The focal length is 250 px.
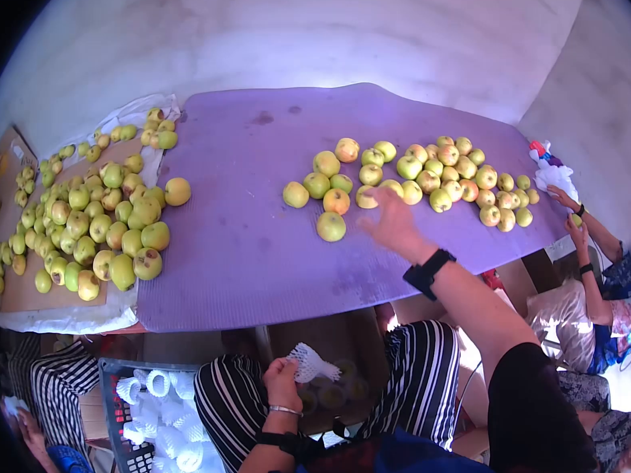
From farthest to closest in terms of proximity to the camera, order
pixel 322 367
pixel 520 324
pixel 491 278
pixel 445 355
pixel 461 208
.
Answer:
pixel 491 278 → pixel 461 208 → pixel 322 367 → pixel 445 355 → pixel 520 324

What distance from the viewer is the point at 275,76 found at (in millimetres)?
763

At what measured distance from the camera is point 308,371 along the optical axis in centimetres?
38.1

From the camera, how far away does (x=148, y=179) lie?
0.539m

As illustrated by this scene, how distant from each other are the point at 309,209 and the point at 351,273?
0.538ft

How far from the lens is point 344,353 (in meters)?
0.707

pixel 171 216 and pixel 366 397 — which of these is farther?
pixel 366 397

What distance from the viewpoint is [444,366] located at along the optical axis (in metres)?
0.351

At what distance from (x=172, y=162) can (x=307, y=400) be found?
0.787 meters

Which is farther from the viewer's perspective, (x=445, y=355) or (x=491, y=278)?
(x=491, y=278)

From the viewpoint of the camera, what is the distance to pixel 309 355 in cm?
39.0

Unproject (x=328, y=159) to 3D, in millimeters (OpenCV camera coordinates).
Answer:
(27, -176, 544)

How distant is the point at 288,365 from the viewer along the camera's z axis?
379 millimetres

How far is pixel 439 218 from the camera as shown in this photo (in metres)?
0.560

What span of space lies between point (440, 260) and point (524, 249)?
54.5 centimetres

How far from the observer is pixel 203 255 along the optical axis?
45.0 cm

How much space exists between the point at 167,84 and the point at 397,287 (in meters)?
0.956

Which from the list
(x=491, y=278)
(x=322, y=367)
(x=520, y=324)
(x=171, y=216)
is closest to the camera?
(x=520, y=324)

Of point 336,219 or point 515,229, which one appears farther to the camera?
point 515,229

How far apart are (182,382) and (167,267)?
28.3 centimetres

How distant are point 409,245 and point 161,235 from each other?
44.5 centimetres

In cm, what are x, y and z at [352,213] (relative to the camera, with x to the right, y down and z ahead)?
(7.9, -4.9, 52.5)

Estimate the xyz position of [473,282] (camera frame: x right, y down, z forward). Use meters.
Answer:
(0.204, 0.059, 0.270)
